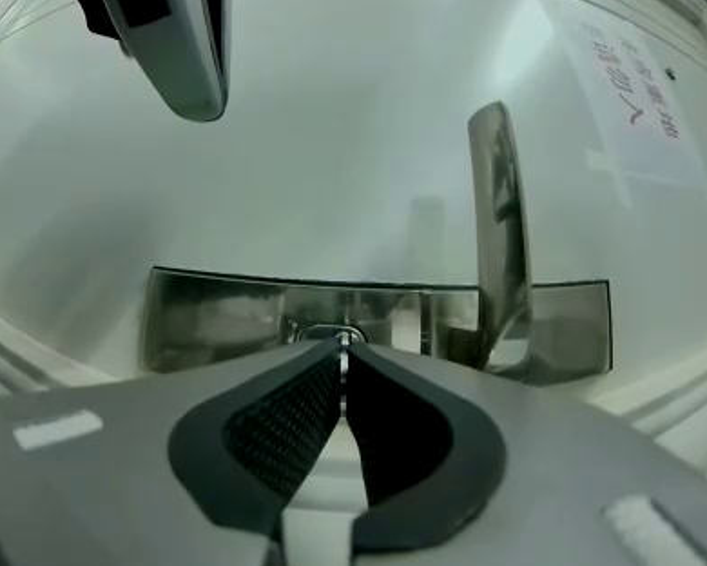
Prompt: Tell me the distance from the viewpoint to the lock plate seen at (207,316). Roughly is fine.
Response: About 16cm from the camera.

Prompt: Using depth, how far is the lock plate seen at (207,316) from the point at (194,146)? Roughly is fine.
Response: That's roughly 13cm.

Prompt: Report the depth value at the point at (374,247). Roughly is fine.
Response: Maybe 17cm.

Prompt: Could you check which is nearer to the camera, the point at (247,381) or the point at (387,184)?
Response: That would be the point at (247,381).

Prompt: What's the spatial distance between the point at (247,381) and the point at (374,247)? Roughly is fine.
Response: Best guess: 12cm.

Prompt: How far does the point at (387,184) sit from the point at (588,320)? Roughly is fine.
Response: About 18cm, straight-line.

